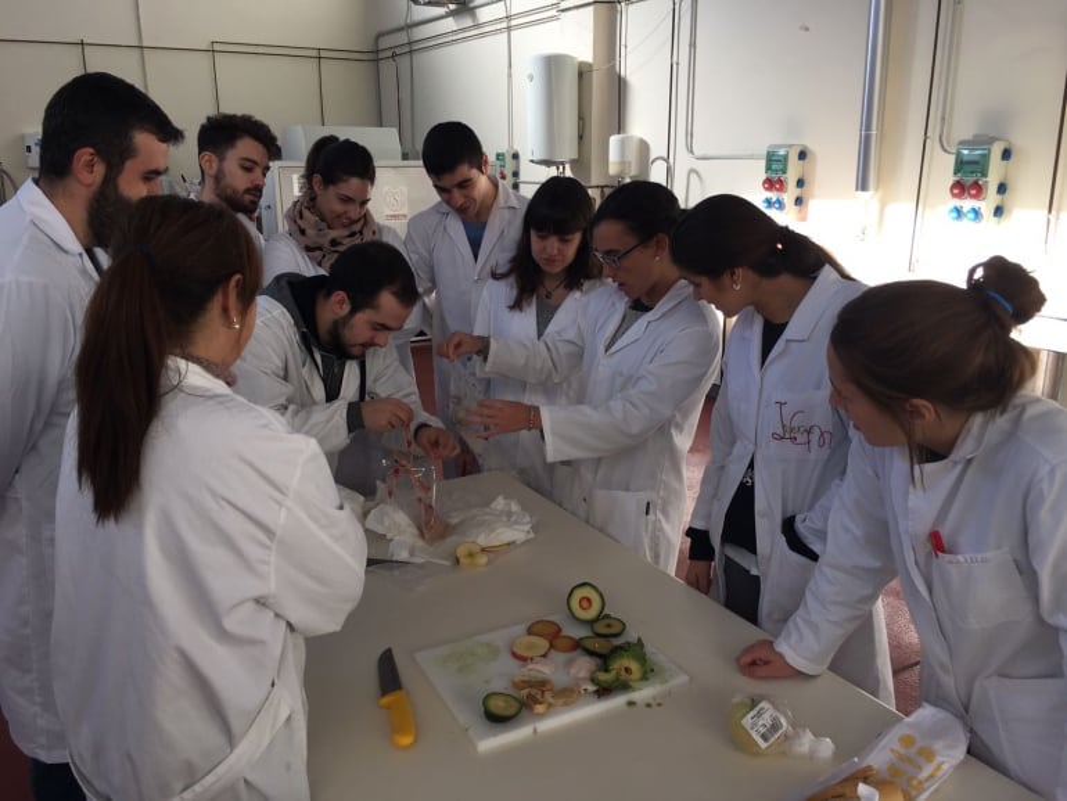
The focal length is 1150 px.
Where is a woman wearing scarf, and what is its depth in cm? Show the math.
Pixel: (333, 223)
Opposite edges: (316, 140), (410, 373)
Span in pixels = √((410 - 316)² + (373 - 140)²) = 251 px
Real span ≈ 66.0 cm
Distance = focal length · real span / span in pixels = 1150 · 66.0 / 251 = 302.4 cm
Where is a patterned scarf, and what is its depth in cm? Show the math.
Pixel: (323, 234)
Opposite edges: (286, 221), (376, 239)
Span in pixels = √((376 - 286)² + (239 - 221)²) = 92 px
Real span ≈ 24.3 cm
Distance = focal length · real span / span in pixels = 1150 · 24.3 / 92 = 303.8 cm
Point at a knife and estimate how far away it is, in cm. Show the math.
Pixel: (395, 700)
Opposite edges: (384, 650), (405, 747)
Span in pixels = √((405 - 384)² + (747 - 650)²) = 99 px
Real span ≈ 15.2 cm
Distance = focal length · real span / span in pixels = 1150 · 15.2 / 99 = 176.6 cm
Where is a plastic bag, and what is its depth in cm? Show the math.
Pixel: (772, 729)
Opposite edges: (730, 713), (832, 755)
Span in pixels = √((832 - 730)² + (755 - 713)²) = 110 px
Real span ≈ 15.9 cm
Distance = focal length · real span / span in pixels = 1150 · 15.9 / 110 = 166.2 cm
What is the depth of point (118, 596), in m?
1.55
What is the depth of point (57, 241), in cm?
204.7
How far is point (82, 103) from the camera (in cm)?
207.2
